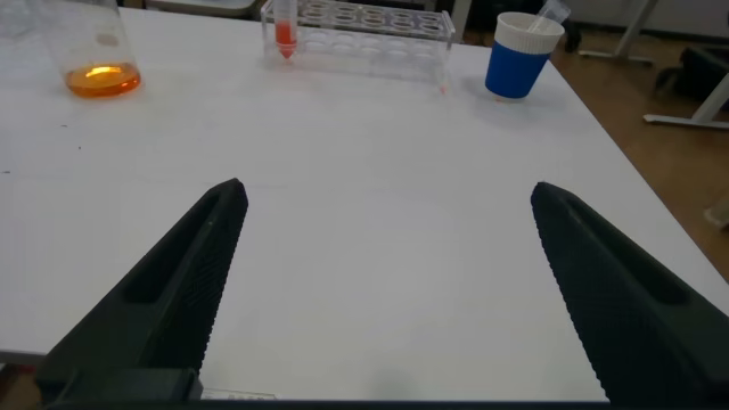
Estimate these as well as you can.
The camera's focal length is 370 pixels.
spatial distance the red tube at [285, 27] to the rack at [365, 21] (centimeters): 10
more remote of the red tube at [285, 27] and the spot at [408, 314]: red tube at [285, 27]
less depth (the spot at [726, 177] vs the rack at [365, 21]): rack at [365, 21]
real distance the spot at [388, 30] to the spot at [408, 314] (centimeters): 37
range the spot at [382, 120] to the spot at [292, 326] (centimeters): 27
